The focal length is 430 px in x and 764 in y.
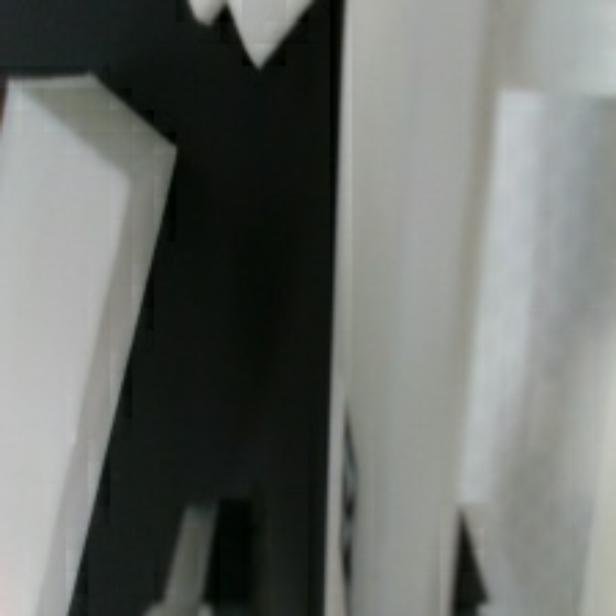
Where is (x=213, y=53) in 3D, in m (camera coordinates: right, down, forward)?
(-0.022, -0.031, 0.097)

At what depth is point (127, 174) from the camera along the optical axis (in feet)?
0.235

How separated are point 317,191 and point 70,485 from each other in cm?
6.3

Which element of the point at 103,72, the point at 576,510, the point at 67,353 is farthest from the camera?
the point at 576,510

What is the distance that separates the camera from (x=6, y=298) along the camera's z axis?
0.240ft

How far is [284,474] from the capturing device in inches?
4.56

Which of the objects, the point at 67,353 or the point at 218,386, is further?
the point at 218,386

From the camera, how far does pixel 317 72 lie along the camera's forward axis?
0.327ft

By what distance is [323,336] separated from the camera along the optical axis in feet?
0.362

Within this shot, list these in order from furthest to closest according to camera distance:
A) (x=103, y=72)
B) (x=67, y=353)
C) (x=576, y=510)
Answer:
(x=576, y=510) → (x=103, y=72) → (x=67, y=353)

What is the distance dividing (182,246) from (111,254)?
3.2 cm

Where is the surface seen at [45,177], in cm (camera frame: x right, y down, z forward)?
(-4.3, -1.1, 7.0)

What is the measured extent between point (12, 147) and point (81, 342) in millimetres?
20

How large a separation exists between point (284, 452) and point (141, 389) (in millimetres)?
38

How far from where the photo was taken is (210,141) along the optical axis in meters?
0.100

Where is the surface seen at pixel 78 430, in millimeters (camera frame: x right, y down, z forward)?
(-43, 13, 81)

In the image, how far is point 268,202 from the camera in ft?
0.339

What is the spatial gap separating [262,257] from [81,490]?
50 mm

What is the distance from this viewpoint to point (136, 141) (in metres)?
0.085

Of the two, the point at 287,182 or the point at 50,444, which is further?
the point at 287,182

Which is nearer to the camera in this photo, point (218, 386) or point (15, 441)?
point (15, 441)

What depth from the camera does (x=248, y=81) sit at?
0.323 feet

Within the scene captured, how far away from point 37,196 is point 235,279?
0.044m
